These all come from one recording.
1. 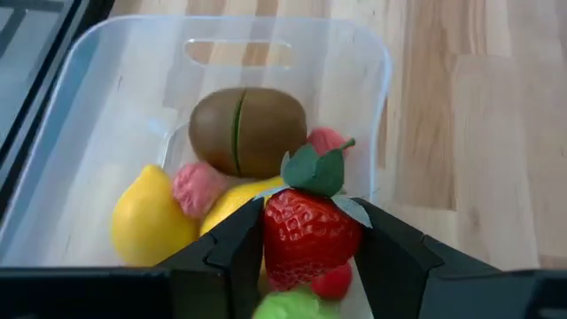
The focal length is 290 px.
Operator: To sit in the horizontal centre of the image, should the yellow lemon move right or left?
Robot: right
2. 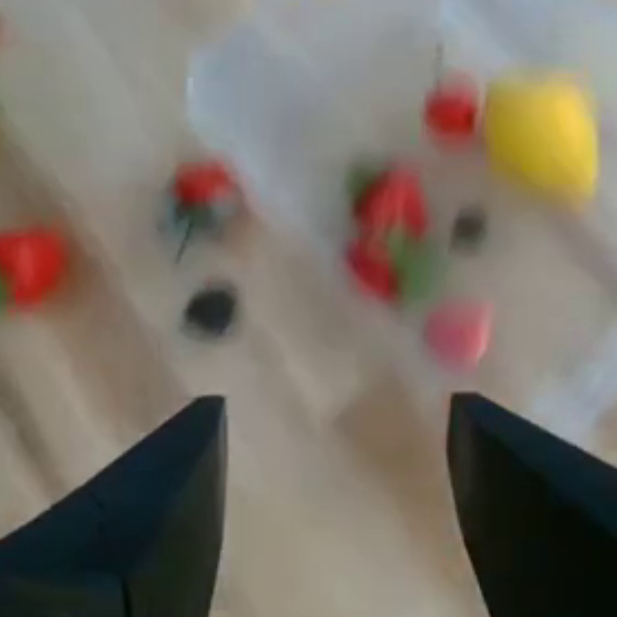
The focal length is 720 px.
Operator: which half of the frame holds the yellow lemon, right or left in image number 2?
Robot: right
